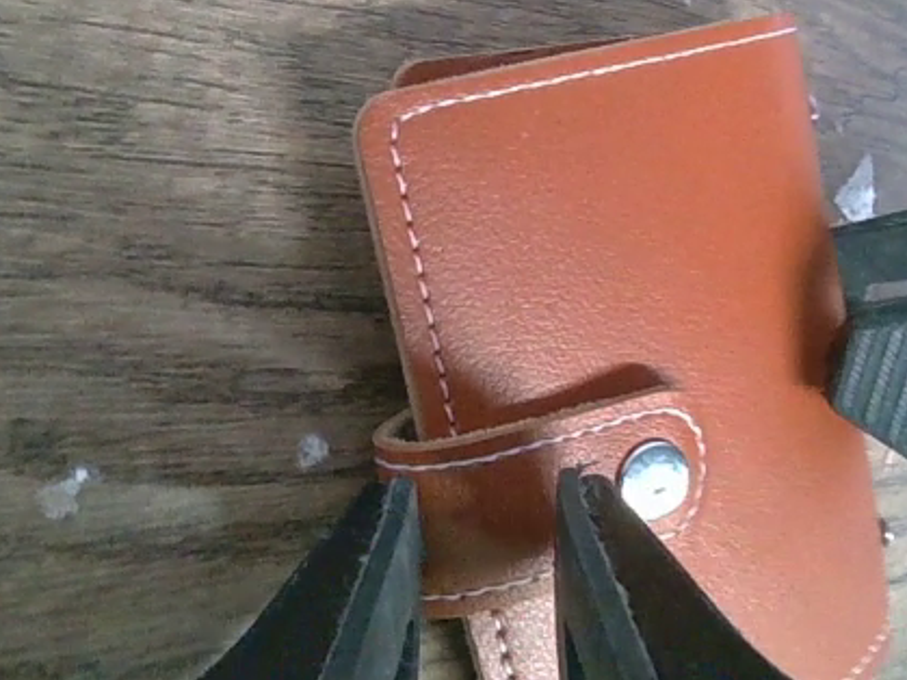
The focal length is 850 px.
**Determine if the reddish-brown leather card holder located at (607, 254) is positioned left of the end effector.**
No.

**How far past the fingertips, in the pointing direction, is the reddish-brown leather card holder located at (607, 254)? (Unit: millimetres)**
Moving straight along its axis, the tool tip reaches the level of the reddish-brown leather card holder located at (607, 254) after 21 millimetres.

